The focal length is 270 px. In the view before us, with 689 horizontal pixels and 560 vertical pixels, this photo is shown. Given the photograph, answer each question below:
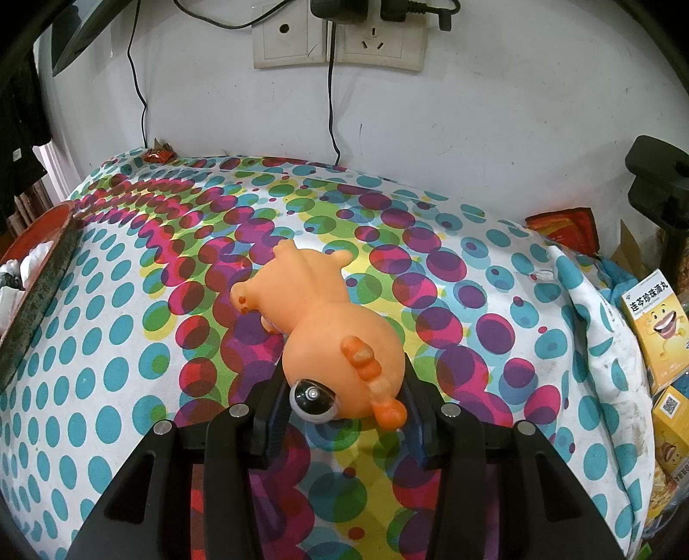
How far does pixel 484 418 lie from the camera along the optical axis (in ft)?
0.36

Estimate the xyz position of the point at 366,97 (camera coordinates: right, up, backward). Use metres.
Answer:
(0.020, 0.178, -0.193)

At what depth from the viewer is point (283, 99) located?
21.8 centimetres

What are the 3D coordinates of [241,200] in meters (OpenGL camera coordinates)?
(-0.095, 0.086, -0.223)

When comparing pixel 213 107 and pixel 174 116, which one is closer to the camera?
pixel 213 107

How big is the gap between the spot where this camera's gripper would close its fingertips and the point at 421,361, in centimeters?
3.9

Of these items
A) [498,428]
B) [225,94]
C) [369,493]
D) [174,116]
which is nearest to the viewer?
[498,428]

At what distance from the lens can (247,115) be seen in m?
0.24

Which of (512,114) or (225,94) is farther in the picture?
(225,94)

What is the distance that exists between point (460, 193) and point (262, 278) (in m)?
0.21

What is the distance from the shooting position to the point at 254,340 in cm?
13.7

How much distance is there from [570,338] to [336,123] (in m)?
0.27

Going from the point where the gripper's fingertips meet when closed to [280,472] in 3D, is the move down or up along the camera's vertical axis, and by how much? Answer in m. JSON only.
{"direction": "down", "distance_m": 0.042}

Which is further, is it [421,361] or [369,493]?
[421,361]

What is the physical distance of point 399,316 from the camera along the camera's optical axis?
5.82 inches

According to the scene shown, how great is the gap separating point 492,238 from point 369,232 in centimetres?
10.7

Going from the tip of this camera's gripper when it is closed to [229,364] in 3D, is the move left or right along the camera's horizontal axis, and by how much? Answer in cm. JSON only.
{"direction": "left", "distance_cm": 6.2}

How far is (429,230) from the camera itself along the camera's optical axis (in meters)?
0.20

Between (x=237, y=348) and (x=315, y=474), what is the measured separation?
76 mm

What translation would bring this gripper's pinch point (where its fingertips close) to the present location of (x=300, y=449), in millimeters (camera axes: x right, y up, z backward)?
(-21, -33, 27)

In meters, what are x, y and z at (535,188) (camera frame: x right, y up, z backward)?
(0.179, 0.098, -0.187)

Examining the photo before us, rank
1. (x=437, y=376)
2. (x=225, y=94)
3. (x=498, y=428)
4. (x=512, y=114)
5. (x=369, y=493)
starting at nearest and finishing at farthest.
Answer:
(x=498, y=428), (x=369, y=493), (x=437, y=376), (x=512, y=114), (x=225, y=94)

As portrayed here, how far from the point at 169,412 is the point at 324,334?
0.10 m

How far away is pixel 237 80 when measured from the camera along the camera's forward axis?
0.687 feet

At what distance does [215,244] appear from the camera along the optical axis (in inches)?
7.30

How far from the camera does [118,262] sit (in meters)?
0.17

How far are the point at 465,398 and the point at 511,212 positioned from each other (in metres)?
0.20
